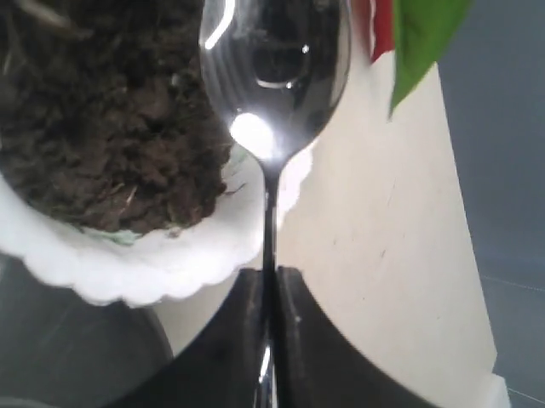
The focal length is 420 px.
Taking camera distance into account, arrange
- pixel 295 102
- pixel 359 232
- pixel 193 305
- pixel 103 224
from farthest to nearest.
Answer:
pixel 359 232 > pixel 193 305 > pixel 103 224 > pixel 295 102

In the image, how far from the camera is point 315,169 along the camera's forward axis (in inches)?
12.31

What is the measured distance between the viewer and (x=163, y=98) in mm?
165

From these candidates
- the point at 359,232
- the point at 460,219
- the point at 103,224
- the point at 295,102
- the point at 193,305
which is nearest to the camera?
the point at 295,102

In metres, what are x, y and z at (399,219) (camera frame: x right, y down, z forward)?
(0.127, 0.033, 0.417)

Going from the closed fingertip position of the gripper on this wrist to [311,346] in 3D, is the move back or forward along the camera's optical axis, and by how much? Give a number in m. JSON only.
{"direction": "back", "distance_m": 0.043}

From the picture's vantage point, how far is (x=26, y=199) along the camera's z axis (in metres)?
0.133

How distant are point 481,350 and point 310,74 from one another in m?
0.674

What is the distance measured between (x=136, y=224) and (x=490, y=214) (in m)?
0.534

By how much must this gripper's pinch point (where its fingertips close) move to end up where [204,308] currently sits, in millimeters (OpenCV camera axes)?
(-39, 41, 130)

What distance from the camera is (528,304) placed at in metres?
0.620

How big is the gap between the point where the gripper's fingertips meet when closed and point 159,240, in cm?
5.2

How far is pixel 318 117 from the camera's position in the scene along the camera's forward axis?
0.106 metres

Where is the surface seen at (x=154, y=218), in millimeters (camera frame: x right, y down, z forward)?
(-45, 12, 160)

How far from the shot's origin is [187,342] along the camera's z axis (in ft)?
0.800

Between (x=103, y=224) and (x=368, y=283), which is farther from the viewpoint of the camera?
(x=368, y=283)

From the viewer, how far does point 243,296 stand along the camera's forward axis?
0.097m

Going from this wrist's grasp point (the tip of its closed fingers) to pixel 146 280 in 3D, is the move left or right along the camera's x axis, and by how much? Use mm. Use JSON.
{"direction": "left", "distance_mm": 37}

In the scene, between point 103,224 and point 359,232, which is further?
point 359,232

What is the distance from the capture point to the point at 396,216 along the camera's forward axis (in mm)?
411

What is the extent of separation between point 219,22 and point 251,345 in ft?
0.232

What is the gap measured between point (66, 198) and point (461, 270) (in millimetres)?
528

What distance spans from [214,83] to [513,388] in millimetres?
873

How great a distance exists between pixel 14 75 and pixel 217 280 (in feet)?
0.285

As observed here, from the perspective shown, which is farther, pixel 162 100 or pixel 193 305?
pixel 193 305

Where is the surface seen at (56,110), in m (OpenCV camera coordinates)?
(-0.069, -0.024, 0.135)

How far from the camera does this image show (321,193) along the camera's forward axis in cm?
32.1
